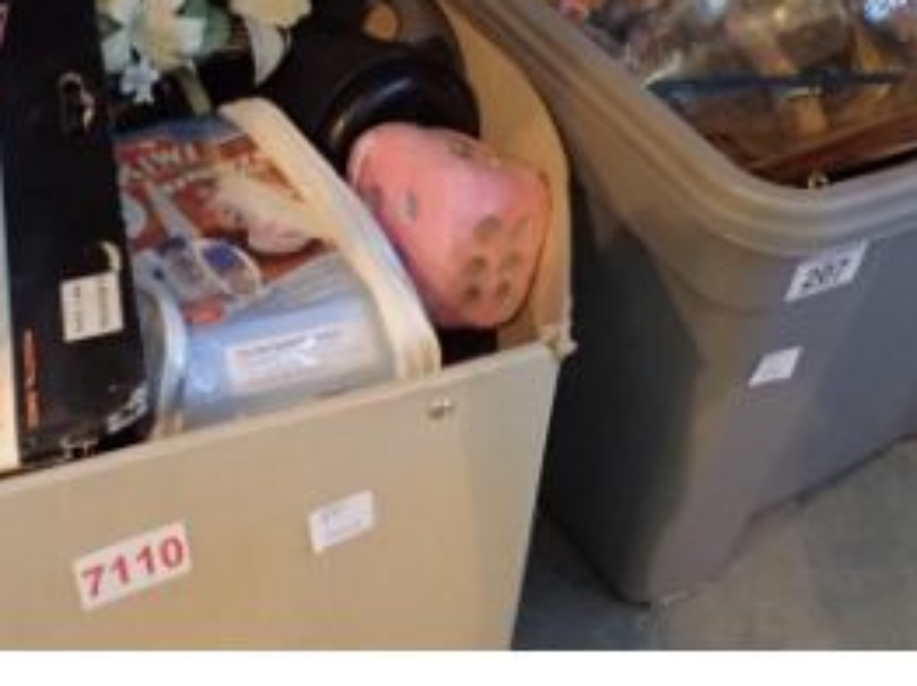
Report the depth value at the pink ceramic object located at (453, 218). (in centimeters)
approx. 81.2 cm

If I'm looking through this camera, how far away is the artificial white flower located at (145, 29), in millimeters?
approx. 861 mm

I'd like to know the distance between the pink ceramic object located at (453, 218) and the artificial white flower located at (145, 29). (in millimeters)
approx. 146 mm

